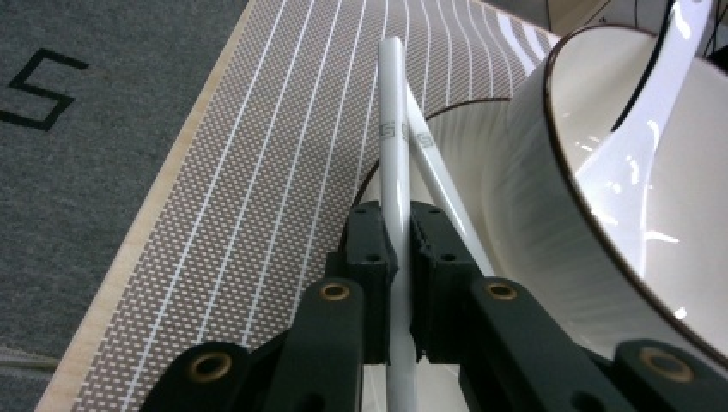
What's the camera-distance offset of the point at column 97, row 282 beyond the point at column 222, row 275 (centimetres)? 55.2
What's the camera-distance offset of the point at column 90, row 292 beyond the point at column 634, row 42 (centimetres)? 54.0
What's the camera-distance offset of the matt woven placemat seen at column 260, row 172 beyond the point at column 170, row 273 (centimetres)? 2.4
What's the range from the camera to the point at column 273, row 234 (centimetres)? 13.1
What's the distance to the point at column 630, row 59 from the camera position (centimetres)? 12.3
